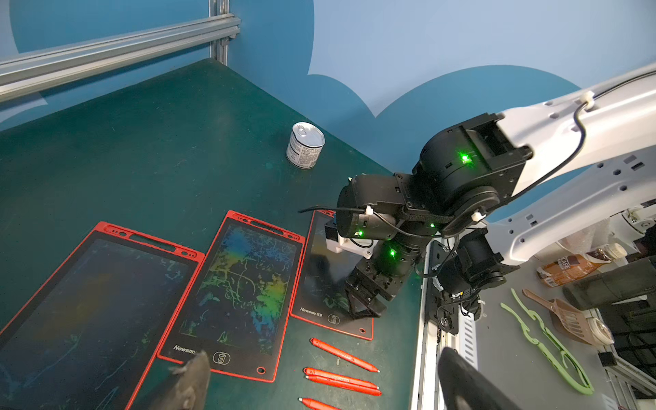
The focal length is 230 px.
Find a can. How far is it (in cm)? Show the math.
Location: (304, 147)
Opposite edges: (300, 167), (311, 124)
Apparent size = sqrt((311 - 300)^2 + (167 - 124)^2) = 44 px
Physical size ≈ 9.3 cm
Depth = focal length * physical size / apparent size = 230 * 9.3 / 44 = 48.6 cm
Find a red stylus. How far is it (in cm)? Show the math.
Location: (324, 346)
Opposite edges: (309, 339), (379, 372)
Apparent size = sqrt((379 - 309)^2 + (372 - 339)^2) = 77 px
Physical size ≈ 11.8 cm
Depth = focal length * physical size / apparent size = 230 * 11.8 / 77 = 35.2 cm
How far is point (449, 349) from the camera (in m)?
0.087
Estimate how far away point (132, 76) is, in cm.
46.3
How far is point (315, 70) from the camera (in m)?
0.579
